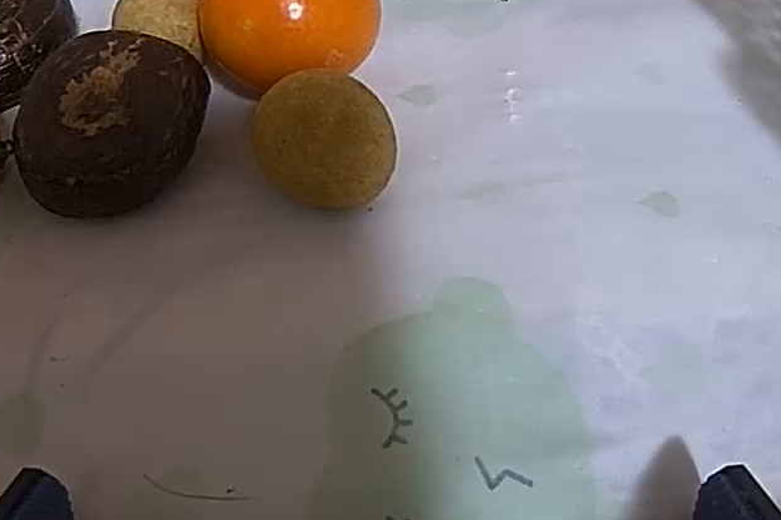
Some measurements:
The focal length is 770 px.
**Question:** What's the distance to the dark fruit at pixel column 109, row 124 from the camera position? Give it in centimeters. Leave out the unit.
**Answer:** 13.8

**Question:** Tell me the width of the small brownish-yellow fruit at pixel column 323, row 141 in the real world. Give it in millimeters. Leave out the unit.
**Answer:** 27

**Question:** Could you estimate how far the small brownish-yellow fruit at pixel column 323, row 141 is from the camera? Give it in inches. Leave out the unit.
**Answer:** 5.4

